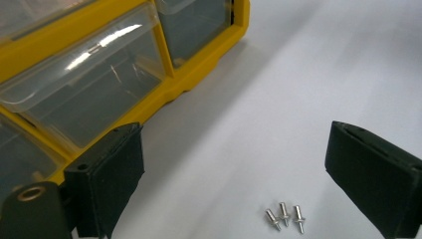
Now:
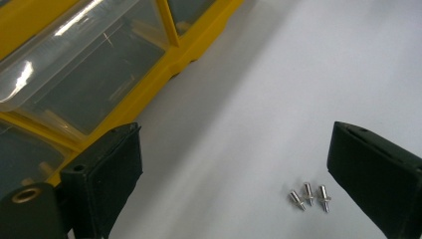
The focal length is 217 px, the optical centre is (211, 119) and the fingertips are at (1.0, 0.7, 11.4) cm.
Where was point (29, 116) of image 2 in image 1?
[35, 123]
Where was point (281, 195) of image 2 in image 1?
[258, 215]
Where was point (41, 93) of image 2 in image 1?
[48, 108]
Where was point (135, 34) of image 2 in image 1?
[138, 66]
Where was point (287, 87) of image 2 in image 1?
[268, 116]
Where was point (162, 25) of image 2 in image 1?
[160, 59]
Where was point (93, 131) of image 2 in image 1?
[87, 145]
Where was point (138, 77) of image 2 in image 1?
[135, 101]
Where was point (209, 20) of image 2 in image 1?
[202, 57]
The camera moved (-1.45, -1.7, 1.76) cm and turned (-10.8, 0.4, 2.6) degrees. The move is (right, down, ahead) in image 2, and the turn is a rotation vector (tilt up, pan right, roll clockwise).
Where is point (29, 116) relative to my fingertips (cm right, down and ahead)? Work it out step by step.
Same point in image 1: (35, 123)
Lens distortion: small
Without the rotation = (35, 123) rotated by (10.8, -0.4, -2.6) degrees = (30, 90)
Shift in y = 90 - 116 = -26 px
Pixels from centre = 90 - 119 = -29 px
Depth = (focal length · move down - pixels from centre · move ahead) / shift = (217 · (-1.7) - (-29) · 1.76) / (-26) = (-368.9 - (-51.04)) / (-26) = -317.86 / (-26) = 12.2 cm
Right of the camera ≈ -10.4 cm
Down from the camera ≈ -0.2 cm
Offset = (right, down, depth) - fingertips = (-10.4, -0.2, 12.2) - (1.0, 0.7, 11.4) = (-11.4, -0.9, 0.8) cm
Would closing now pinch that exact spot? no
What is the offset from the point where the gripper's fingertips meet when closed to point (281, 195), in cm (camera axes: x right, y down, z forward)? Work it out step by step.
Same point in image 1: (258, 215)
Lens distortion: small
Without the rotation = (258, 215) rotated by (10.8, -0.4, -2.6) degrees = (257, 167)
Shift in y = 167 - 195 = -28 px
Pixels from centre = 167 - 119 = 48 px
Depth = (focal length · move down - pixels from centre · move ahead) / shift = (217 · (-1.7) - 48 · 1.76) / (-28) = (-368.9 - 84.48) / (-28) = -453.38 / (-28) = 16.2 cm
Right of the camera = (x - centre x) · depth / focal length = (281 - 211) · 16.2 / 217 = 5.2 cm
Down from the camera = (y - centre y) · depth / focal length = (195 - 119) · 16.2 / 217 = 5.7 cm
Offset = (right, down, depth) - fingertips = (5.2, 5.7, 16.2) - (1.0, 0.7, 11.4) = (4.2, 5.0, 4.8) cm
Would closing now pinch that exact spot? no
